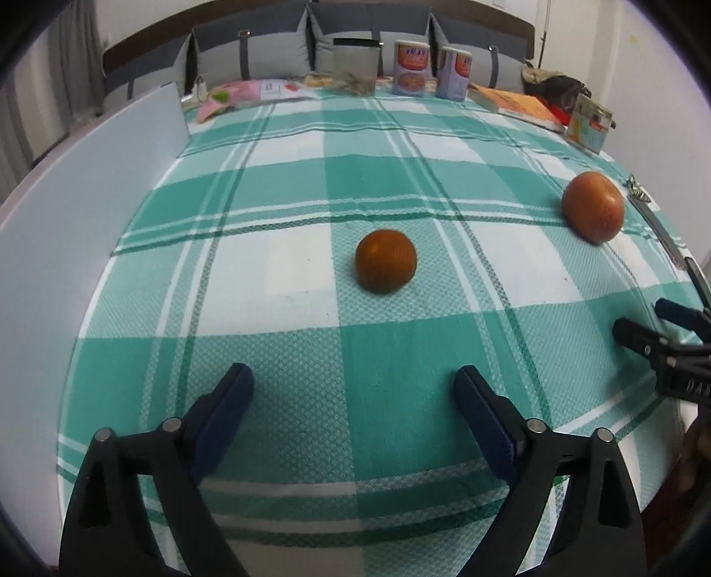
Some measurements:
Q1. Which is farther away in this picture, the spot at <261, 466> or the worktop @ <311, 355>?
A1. The worktop @ <311, 355>

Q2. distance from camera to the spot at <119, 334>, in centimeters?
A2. 12.3 cm

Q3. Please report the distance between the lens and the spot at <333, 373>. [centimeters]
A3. 11.6 cm

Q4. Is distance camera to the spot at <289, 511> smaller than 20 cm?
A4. Yes

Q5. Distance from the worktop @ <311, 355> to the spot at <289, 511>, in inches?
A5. 2.8 in

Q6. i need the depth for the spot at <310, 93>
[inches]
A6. 15.3 in

